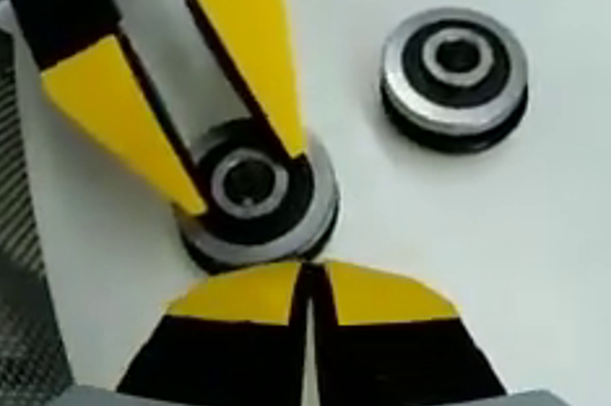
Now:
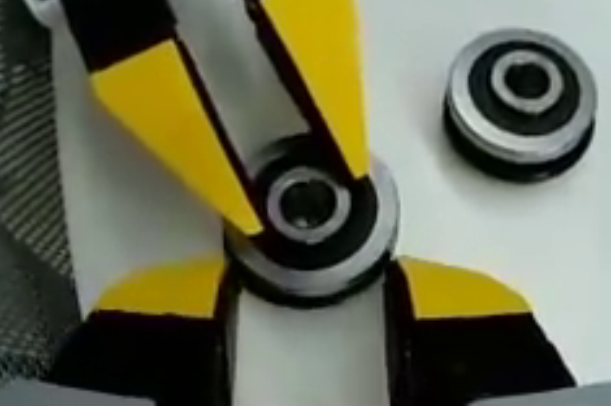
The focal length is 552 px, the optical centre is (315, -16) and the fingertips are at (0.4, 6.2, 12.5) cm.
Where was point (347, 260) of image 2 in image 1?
[288, 234]
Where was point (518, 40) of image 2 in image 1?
[449, 18]
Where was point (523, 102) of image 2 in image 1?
[454, 77]
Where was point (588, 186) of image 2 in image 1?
[521, 156]
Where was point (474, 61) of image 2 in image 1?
[407, 39]
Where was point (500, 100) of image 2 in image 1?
[432, 75]
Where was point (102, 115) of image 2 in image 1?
[54, 111]
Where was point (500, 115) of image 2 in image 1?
[432, 90]
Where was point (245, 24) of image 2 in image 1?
[186, 17]
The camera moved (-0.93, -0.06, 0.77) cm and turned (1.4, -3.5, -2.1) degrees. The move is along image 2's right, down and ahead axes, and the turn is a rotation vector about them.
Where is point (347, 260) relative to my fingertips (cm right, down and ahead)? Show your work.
Same point in image 1: (288, 234)
Lens distortion: too large to triangulate
Depth ~ 11.5 cm
Right of the camera ~ 0.7 cm
Down from the camera ~ 6.3 cm
From the fingertips = (right, down, depth) - fingertips = (0.7, 6.3, 11.5) - (0.4, 6.2, 12.5) = (0.3, 0.1, -1.0) cm
Between the fingers? yes
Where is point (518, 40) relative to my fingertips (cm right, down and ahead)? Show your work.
Same point in image 1: (449, 18)
Lens distortion: too large to triangulate
Depth ~ 15.0 cm
Right of the camera ~ 5.8 cm
Down from the camera ~ 1.6 cm
From the fingertips = (right, down, depth) - fingertips = (5.8, 1.6, 15.0) - (0.4, 6.2, 12.5) = (5.4, -4.6, 2.5) cm
Between the fingers? no
